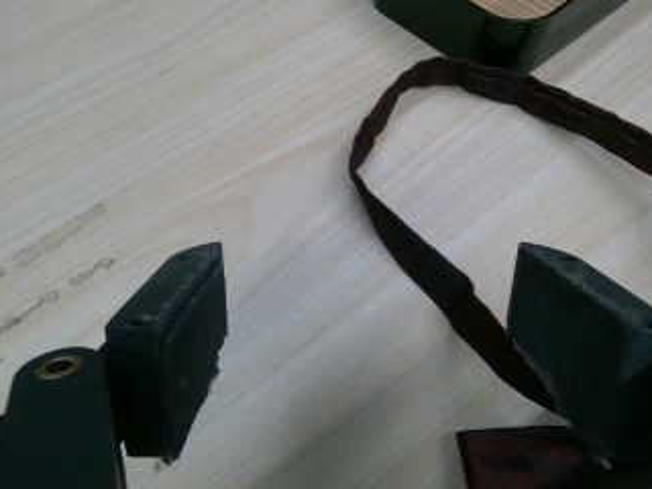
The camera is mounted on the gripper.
Operator: what is distance of point (60, 371) to the camera
Robot: ~2.6 inches
Operator: Of point (68, 267) and point (424, 21), is the latter farther from the camera?
Robot: Yes
Operator: Judging by depth only, is point (386, 402) nearer to the viewer than point (361, 131)?
Robot: Yes
Operator: Would you say point (37, 121) or point (292, 196) is farther from the camera?
Robot: Point (37, 121)
